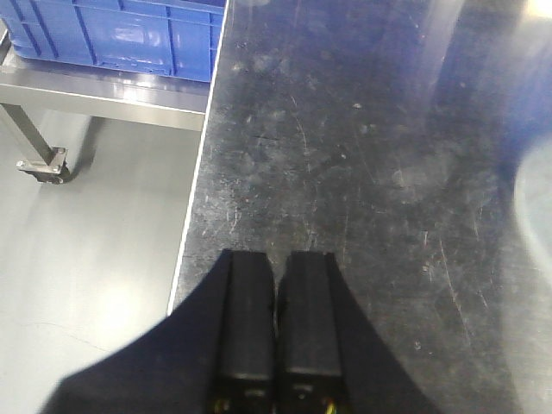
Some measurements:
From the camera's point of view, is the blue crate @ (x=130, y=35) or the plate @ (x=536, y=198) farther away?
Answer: the blue crate
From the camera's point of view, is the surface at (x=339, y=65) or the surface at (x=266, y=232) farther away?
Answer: the surface at (x=339, y=65)
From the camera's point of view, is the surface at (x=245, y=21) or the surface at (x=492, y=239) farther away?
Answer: the surface at (x=245, y=21)
